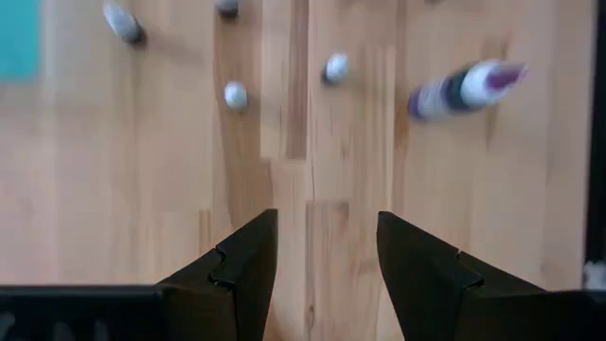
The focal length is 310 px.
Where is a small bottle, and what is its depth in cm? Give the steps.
Position in the image: (472, 89)
Edge pixels: (461, 71), (476, 110)
Span in the image = sqrt((476 - 461)**2 + (110 - 71)**2) = 42 px
Physical span ~ 3.1 cm
Depth = focal length * physical span / span in the image = 310 * 3.1 / 42 = 22.9 cm
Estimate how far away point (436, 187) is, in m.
0.317
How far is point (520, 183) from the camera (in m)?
0.331
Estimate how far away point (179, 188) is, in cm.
28.3
